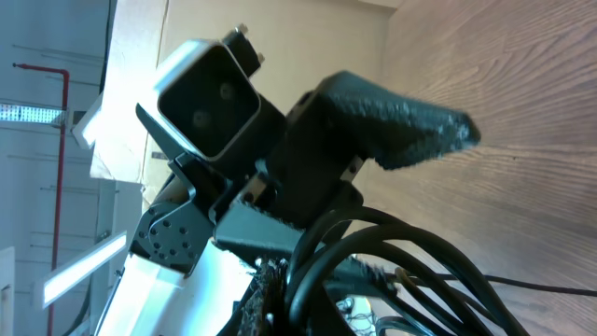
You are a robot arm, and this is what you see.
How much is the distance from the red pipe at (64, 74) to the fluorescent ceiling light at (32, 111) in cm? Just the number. 49.7
